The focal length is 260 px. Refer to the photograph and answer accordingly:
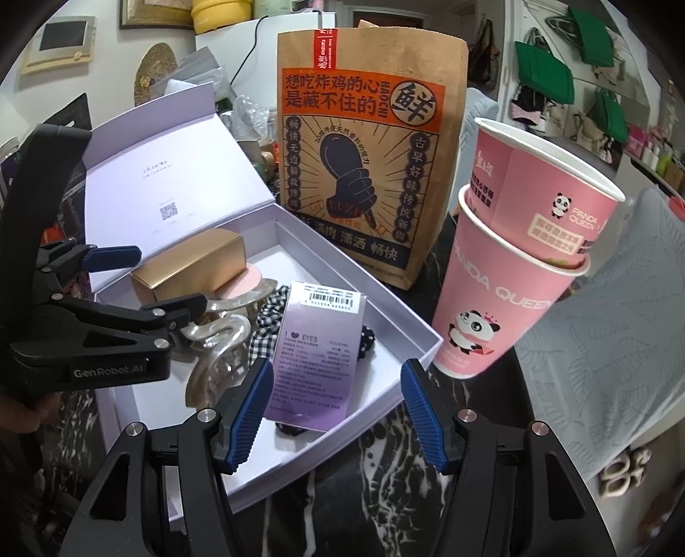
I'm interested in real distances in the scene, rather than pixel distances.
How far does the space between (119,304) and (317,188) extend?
0.235m

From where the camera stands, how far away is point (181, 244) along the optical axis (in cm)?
20.2

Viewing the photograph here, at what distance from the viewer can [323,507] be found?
5.06 inches

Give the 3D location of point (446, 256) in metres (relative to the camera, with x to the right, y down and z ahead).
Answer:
(0.131, -0.043, 0.297)

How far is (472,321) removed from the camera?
0.457ft

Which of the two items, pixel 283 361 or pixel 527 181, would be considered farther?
pixel 283 361

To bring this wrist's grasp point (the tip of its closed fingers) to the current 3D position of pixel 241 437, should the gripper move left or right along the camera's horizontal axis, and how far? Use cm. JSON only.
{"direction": "left", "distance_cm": 3.2}

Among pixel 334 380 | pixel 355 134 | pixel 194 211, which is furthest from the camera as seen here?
pixel 194 211

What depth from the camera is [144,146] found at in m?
0.251

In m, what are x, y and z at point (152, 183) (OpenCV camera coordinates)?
(-0.217, -0.128, 0.234)

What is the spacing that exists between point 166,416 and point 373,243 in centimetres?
23.6

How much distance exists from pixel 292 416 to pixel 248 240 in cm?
19.8

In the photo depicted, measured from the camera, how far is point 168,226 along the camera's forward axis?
22.2 cm

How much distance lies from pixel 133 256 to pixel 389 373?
9.07 inches

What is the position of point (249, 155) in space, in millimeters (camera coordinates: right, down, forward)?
(-121, -188, 313)

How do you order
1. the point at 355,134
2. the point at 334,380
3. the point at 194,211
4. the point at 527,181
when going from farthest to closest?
the point at 194,211
the point at 355,134
the point at 334,380
the point at 527,181

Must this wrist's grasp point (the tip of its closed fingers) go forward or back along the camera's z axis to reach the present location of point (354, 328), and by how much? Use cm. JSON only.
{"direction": "forward", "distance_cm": 3.1}

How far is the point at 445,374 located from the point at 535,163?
0.560 feet

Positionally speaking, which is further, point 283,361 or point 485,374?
point 485,374

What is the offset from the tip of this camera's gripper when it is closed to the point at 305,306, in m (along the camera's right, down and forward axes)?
(-0.021, -0.027, 0.034)

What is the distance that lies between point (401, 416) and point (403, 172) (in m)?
0.182

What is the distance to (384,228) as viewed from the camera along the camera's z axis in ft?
0.728

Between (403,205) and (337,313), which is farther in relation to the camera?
(403,205)

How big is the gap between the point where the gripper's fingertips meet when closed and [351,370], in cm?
2.6

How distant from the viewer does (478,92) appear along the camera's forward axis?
40.4cm

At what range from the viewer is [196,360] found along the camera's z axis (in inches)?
7.79

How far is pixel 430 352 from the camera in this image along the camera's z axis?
0.476ft
